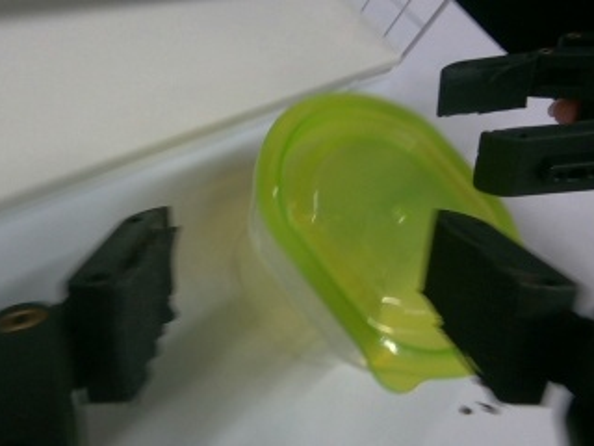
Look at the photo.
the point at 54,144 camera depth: 13.9 centimetres
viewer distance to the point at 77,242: 14.0 centimetres
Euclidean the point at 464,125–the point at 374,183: 20.5 centimetres
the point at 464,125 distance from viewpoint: 31.3 centimetres
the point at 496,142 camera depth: 13.3 centimetres
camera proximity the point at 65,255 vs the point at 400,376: the point at 400,376
